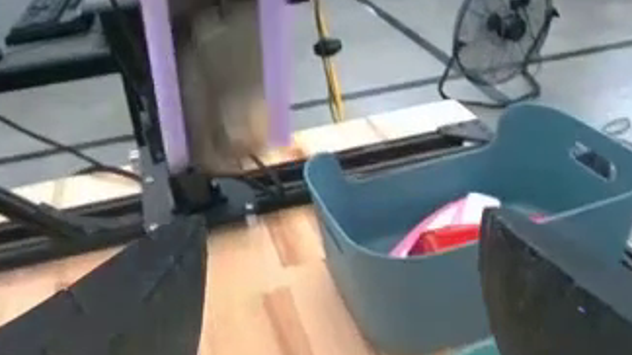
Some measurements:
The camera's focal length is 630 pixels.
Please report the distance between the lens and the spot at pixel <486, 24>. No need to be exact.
2.78 meters or so.
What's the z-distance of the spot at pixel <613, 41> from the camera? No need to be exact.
Around 3.33 meters.
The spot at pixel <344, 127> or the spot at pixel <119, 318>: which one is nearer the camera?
The spot at pixel <119, 318> is nearer the lens.
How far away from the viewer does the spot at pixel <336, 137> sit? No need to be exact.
Roughly 0.87 meters.
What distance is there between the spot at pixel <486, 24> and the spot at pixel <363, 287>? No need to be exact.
Close to 2.50 meters.
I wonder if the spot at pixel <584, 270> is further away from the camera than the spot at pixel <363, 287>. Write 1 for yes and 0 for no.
0
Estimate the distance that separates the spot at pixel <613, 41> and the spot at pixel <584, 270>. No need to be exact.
Estimated: 3.67 meters.
